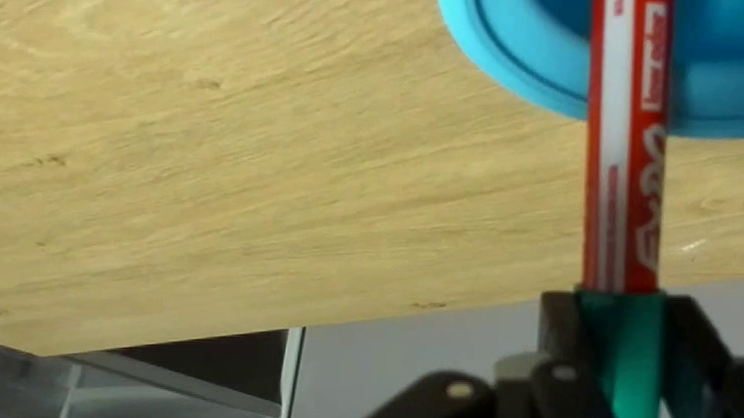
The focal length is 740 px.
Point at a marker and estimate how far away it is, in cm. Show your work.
Location: (629, 160)
Opposite edges: (588, 99), (669, 103)
Apparent size = sqrt((669 - 588)^2 + (103 - 99)^2) = 81 px
True size ≈ 1.7 cm
Distance from the camera = focal length * true size / apparent size = 740 * 1.7 / 81 = 15.5 cm
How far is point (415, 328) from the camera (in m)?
0.96
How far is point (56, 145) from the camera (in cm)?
34.8
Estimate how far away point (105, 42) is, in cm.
27.4
